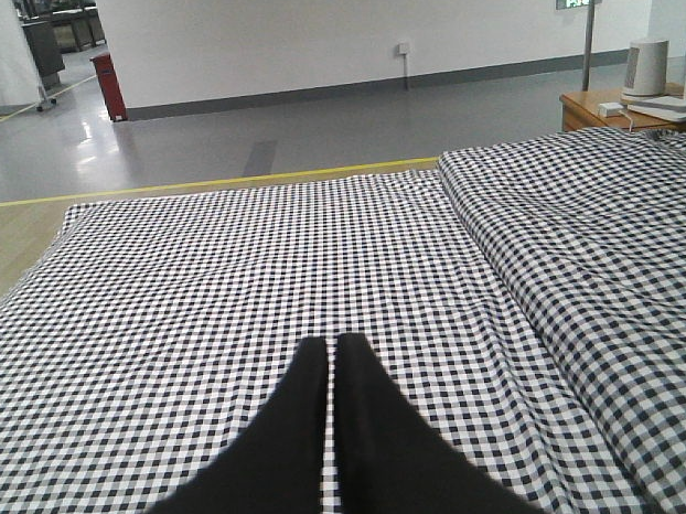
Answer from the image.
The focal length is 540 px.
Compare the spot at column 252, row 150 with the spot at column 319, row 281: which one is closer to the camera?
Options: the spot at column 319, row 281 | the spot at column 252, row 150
the spot at column 319, row 281
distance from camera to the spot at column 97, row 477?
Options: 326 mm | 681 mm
681 mm
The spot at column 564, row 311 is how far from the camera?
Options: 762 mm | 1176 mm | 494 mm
762 mm
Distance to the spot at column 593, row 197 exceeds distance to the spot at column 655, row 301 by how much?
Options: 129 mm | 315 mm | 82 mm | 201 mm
315 mm
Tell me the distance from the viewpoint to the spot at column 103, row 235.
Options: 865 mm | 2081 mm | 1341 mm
1341 mm
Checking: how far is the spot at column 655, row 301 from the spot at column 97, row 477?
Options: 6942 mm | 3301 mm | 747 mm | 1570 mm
747 mm
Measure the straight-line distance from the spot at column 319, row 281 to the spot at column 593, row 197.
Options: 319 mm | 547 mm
547 mm
